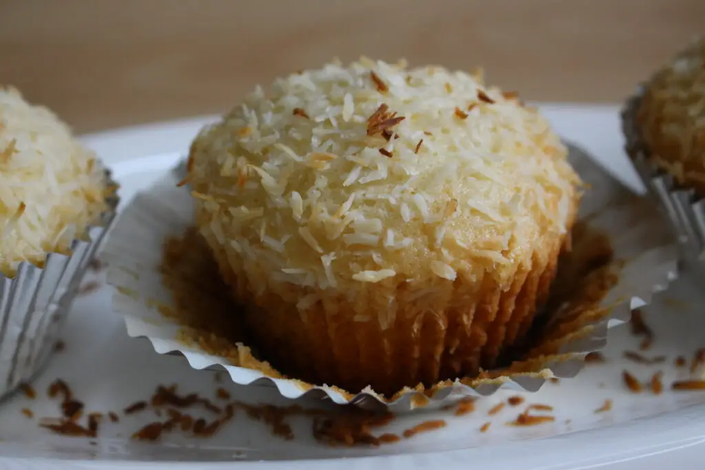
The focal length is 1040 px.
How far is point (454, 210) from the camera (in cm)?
16.9
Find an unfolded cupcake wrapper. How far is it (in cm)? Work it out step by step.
Pixel: (535, 366)
Opposite edges: (116, 294), (666, 286)
Size in the image = sqrt((666 - 116)**2 + (294 - 286)**2) = 550 px
True size ~ 10.3 cm
Depth = focal length * true size / size in the image = 1040 * 10.3 / 550 = 19.5 cm
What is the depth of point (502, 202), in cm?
17.4
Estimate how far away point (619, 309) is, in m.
0.185
